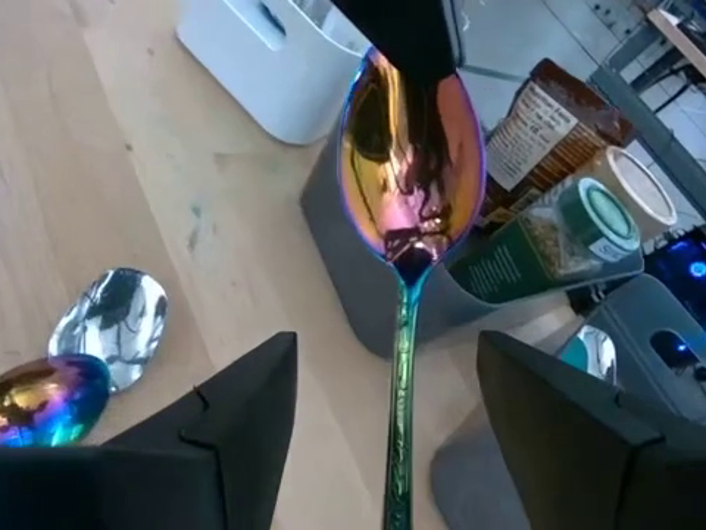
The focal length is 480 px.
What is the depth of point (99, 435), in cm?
17.6
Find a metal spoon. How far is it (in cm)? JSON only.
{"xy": [111, 326], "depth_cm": 18.1}
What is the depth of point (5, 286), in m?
0.185
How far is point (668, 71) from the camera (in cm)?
238.8
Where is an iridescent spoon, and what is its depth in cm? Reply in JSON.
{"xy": [412, 171], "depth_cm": 10.7}
